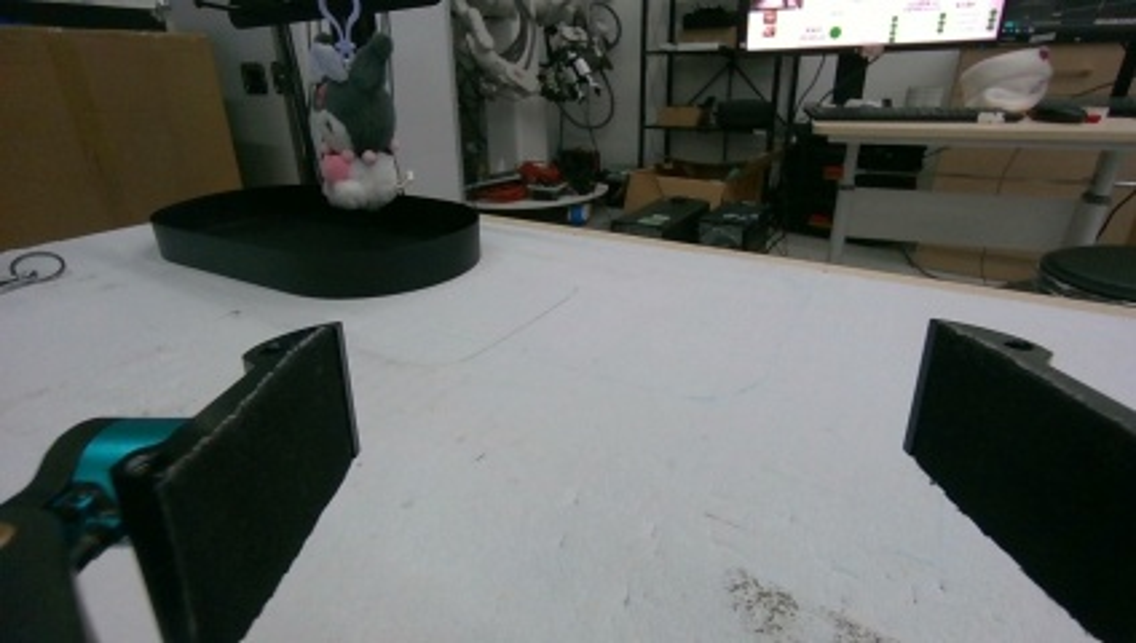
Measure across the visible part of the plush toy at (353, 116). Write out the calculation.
Actual span ~ 10.8 cm
Endpoints: (349, 60), (361, 207)
Span in pixels = sqrt((361 - 349)**2 + (207 - 60)**2) = 147 px
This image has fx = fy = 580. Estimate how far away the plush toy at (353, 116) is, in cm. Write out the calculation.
Depth = focal length * actual span / span in pixels = 580 * 10.8 / 147 = 42.6 cm
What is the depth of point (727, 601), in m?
0.157
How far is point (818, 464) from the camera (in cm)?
20.8
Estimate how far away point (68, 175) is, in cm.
148.9
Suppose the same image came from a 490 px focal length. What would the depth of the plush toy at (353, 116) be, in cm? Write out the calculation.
Depth = focal length * actual span / span in pixels = 490 * 10.8 / 147 = 36.0 cm
